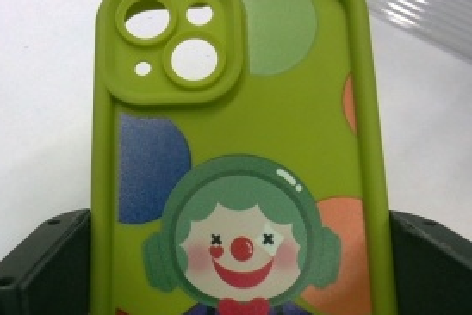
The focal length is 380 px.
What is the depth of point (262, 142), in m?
0.089
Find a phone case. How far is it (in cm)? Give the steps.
Pixel: (243, 312)
Edge pixels: (92, 204), (386, 204)
Size in the image = 386 - 92 = 294 px
Real size ≈ 6.9 cm
Depth = focal length · real size / size in the image = 380 · 6.9 / 294 = 8.9 cm
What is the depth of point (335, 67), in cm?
9.1
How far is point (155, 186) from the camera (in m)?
0.088
